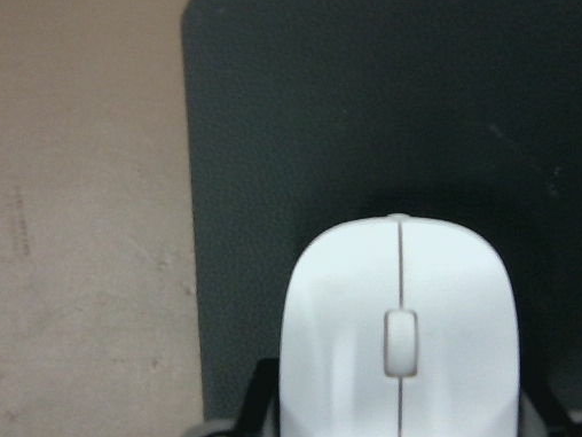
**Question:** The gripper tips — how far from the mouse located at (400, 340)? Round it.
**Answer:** Estimated at 4 centimeters.

